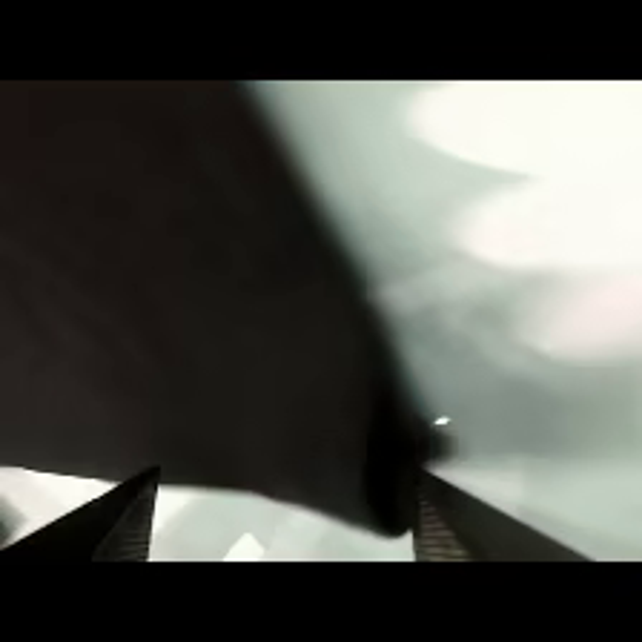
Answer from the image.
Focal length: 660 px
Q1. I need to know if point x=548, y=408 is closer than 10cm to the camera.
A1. no

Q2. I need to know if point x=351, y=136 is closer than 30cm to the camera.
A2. yes

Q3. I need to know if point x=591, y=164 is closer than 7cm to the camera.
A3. no

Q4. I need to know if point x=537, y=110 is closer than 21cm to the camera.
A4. yes

